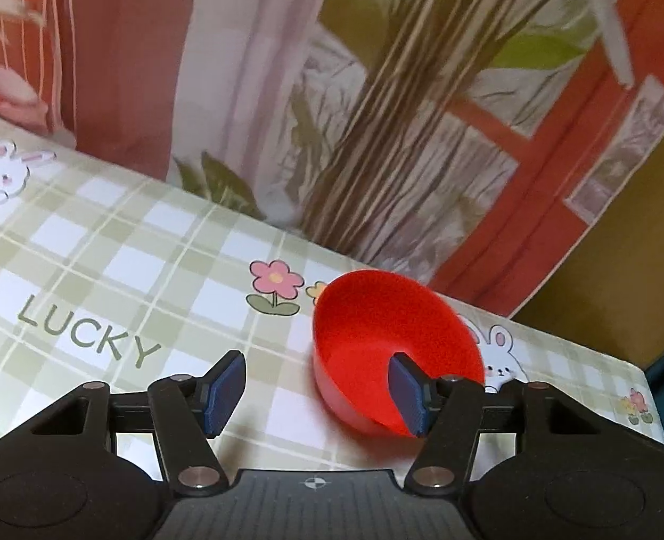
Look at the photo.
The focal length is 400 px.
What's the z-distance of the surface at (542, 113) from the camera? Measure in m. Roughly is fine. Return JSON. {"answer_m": 0.25}
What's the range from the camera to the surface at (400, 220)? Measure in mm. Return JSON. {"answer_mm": 342}
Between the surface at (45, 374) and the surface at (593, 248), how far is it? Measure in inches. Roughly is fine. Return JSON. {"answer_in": 18}
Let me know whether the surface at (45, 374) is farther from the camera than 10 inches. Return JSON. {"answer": false}
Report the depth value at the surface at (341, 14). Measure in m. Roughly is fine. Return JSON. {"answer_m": 0.22}
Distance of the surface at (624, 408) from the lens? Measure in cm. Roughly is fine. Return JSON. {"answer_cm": 36}
